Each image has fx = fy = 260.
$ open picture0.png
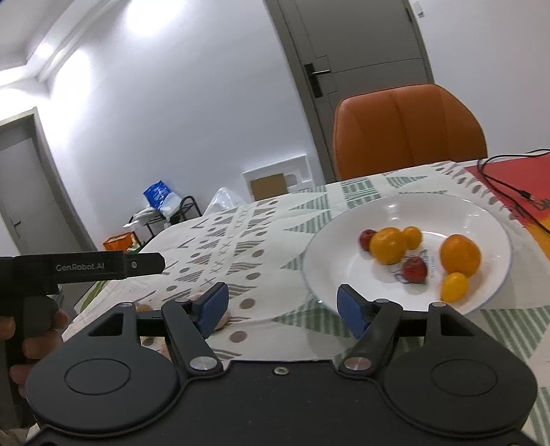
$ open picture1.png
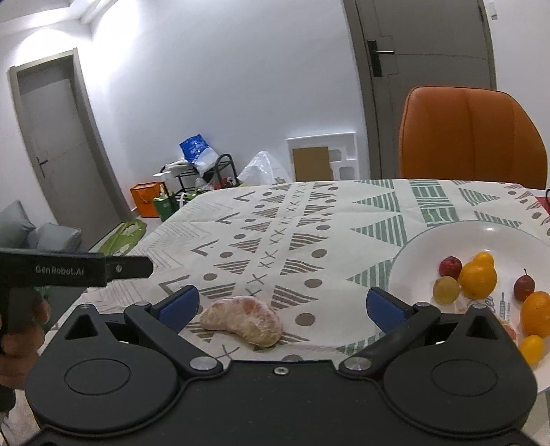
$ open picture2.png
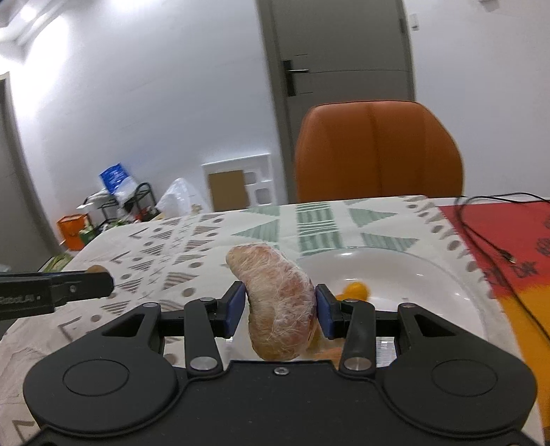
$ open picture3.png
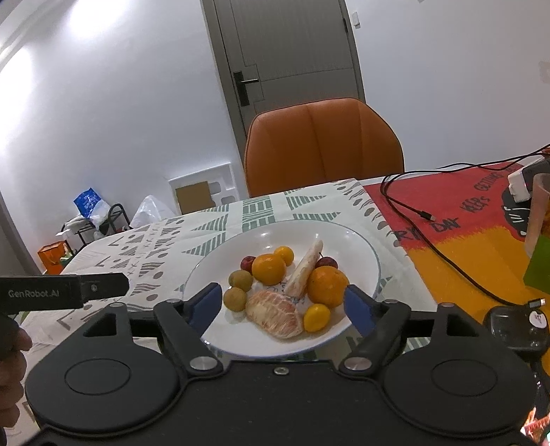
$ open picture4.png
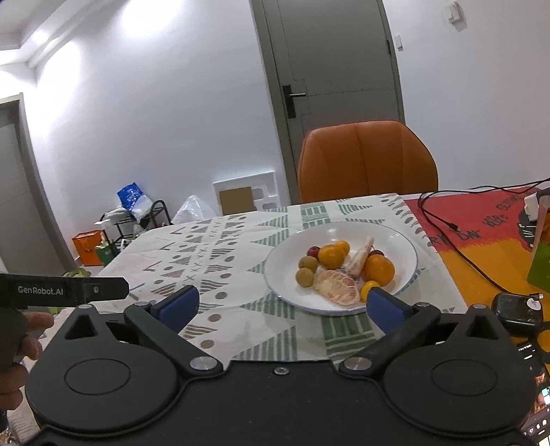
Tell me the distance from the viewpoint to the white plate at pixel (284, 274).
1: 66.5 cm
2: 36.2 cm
2
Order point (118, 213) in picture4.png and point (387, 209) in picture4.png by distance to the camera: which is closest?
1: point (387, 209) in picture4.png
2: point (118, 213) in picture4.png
1
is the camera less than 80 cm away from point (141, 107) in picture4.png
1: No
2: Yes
1
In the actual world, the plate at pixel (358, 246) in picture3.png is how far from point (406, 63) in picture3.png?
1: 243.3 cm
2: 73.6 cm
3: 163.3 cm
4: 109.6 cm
4
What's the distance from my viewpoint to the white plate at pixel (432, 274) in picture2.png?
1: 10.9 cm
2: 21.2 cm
2
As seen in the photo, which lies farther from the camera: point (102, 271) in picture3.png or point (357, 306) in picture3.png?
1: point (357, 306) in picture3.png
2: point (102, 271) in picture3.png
2
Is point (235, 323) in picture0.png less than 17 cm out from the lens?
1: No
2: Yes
1
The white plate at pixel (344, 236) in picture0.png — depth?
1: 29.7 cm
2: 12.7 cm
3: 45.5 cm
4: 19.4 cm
1
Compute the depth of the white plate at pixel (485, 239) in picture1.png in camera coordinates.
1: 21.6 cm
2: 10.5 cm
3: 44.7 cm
1
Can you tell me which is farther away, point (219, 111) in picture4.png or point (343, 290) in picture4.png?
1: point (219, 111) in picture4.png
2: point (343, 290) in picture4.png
1
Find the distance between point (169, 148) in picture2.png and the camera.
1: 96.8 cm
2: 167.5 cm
2
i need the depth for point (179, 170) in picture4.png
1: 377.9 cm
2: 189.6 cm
2
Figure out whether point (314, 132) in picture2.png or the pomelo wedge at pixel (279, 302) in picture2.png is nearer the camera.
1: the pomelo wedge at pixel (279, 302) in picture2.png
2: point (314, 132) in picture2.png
1
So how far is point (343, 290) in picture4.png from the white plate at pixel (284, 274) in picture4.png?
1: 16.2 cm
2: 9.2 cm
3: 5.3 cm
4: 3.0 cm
2
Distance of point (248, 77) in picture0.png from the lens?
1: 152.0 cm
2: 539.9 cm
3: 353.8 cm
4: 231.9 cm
1
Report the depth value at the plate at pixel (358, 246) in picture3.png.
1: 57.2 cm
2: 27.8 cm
2
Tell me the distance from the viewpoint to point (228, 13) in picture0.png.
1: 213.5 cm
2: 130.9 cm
2
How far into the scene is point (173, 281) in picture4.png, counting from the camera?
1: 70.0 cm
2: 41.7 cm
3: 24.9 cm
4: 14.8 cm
2
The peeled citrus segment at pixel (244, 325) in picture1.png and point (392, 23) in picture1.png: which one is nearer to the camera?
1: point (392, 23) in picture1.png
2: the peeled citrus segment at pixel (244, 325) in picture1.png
2
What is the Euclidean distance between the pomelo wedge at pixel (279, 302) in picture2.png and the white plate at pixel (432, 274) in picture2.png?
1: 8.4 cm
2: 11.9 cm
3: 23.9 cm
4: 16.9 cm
4
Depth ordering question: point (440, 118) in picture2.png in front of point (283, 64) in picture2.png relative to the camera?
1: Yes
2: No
1
